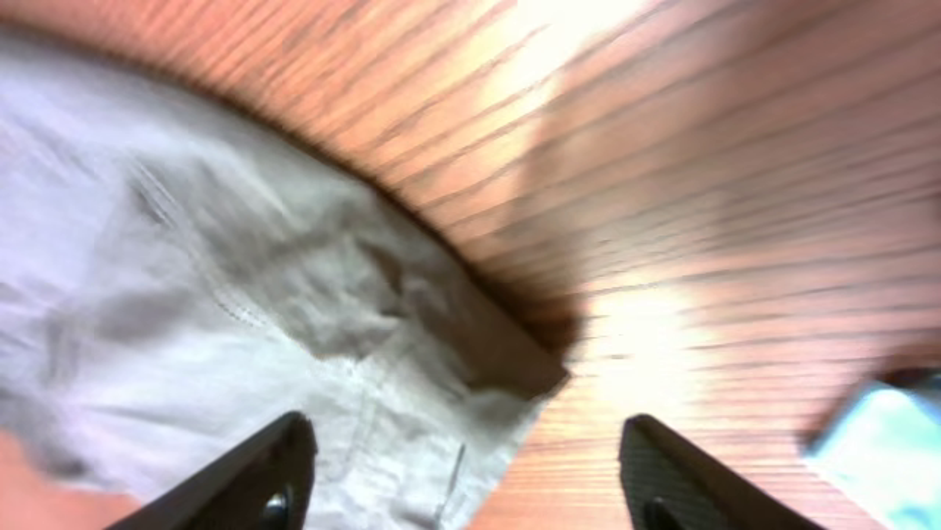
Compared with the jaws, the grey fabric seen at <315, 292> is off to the left.
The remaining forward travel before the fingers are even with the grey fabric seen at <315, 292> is 9 cm.
